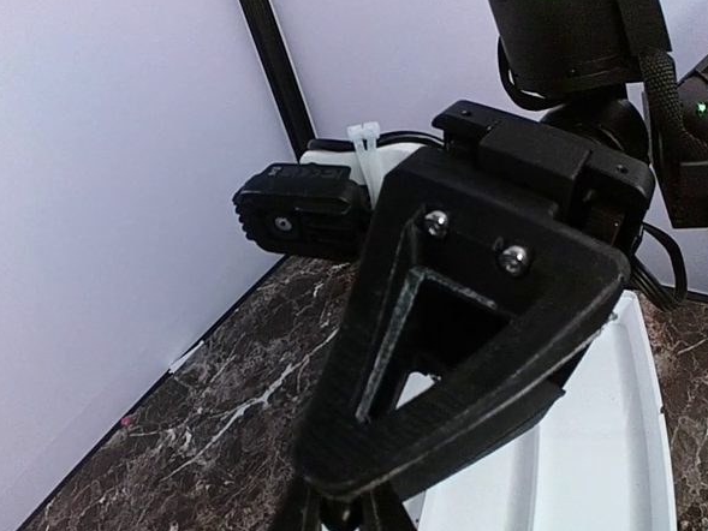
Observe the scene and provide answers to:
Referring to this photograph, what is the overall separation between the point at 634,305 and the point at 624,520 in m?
0.21

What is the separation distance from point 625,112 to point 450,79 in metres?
0.36

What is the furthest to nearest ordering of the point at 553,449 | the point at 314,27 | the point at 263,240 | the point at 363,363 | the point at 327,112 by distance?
the point at 327,112 → the point at 314,27 → the point at 553,449 → the point at 263,240 → the point at 363,363

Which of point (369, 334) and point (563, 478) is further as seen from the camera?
point (563, 478)

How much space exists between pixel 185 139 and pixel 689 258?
0.65m

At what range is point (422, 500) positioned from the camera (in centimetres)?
28.9

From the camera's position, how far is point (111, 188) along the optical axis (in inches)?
16.33

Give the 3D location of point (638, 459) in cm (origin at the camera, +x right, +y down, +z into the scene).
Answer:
(23.4, 15.6, 25.5)

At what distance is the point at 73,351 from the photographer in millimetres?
401

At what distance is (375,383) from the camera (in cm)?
8.6

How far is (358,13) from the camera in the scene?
0.46 meters

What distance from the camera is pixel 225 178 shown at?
0.55 meters

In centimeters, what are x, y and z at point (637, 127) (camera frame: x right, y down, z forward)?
(11.2, -5.4, 13.0)

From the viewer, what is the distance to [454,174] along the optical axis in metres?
0.10

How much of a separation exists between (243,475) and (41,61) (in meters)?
0.48

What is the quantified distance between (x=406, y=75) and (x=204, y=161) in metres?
0.29

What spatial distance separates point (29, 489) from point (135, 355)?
9.47 inches

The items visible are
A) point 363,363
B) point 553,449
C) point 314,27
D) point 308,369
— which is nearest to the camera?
point 363,363

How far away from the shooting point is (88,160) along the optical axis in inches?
15.17

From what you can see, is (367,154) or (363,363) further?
(367,154)

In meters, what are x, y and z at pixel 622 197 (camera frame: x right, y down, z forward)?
(0.066, -0.017, 0.087)

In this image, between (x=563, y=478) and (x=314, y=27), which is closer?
(x=563, y=478)

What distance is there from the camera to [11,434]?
0.33 metres
